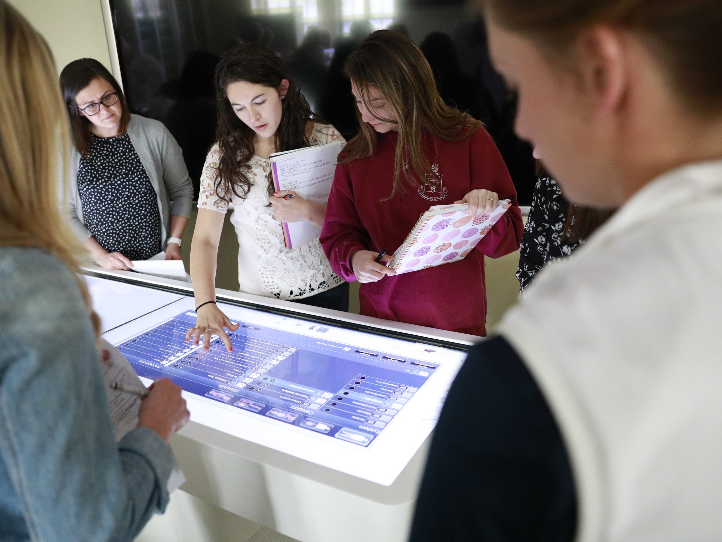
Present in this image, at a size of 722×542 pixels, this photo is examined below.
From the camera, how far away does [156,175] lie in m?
2.11

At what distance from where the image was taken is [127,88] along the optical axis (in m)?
3.02

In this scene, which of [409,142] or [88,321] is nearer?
[88,321]

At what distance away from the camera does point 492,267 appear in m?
2.68

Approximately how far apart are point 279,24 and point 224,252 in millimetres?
1253

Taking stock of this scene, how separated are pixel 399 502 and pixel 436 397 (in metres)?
0.27

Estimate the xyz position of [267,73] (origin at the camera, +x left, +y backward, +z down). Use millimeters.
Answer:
(259, -1514, -547)

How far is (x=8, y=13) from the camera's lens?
0.54 meters

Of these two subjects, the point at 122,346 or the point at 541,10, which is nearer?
the point at 541,10

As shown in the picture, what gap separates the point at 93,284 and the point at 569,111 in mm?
1686

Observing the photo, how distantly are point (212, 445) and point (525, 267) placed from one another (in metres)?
0.89

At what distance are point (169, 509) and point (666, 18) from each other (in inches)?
45.6

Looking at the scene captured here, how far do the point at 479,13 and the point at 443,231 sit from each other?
0.79 m

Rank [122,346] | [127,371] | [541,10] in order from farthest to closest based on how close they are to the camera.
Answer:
[122,346], [127,371], [541,10]

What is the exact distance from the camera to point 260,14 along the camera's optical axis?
101 inches

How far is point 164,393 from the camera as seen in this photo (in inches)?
30.9

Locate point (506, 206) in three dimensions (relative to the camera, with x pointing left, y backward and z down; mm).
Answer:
(-342, -1287, -151)

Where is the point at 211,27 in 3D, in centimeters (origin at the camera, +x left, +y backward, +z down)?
(74, -270, -120)

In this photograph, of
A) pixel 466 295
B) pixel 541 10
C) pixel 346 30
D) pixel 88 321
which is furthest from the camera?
pixel 346 30

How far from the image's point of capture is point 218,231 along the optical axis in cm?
154

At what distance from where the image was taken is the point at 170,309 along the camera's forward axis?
1.48 meters

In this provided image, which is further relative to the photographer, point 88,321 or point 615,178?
point 88,321

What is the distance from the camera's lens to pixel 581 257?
351mm
